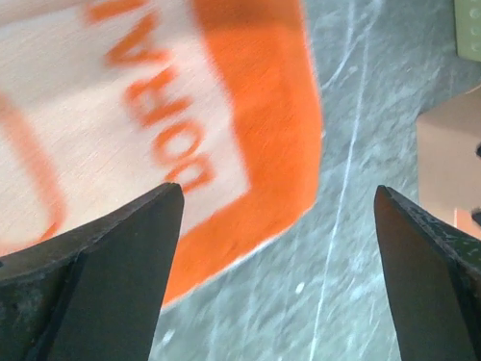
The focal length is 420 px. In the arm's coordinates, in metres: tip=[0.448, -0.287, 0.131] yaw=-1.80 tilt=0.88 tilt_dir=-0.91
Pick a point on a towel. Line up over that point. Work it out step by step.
Towel: at (115, 80)
Spot straight below the gripper: (177, 140)
Offset right in the picture: about -0.028 m
Offset up in the picture: about 0.033 m
Picture right, in the arm's axes = (cos(yaw), sin(yaw)) = (cos(-1.80), sin(-1.80)) = (-0.227, -0.974)
Picture up, in the arm's axes = (-sin(yaw), cos(yaw)) = (0.974, -0.227)
Move = offset right * picture right + offset up * picture up = -0.028 * (-0.227, -0.974) + 0.033 * (0.974, -0.227) = (0.038, 0.020) m
Goal = tip + move = (0.448, -0.287) + (0.038, 0.020) = (0.486, -0.267) m
Length of the move = sqrt(0.038^2 + 0.020^2) = 0.043 m
Lined up already (within 0.02 m)? 0.043 >= 0.02, so no
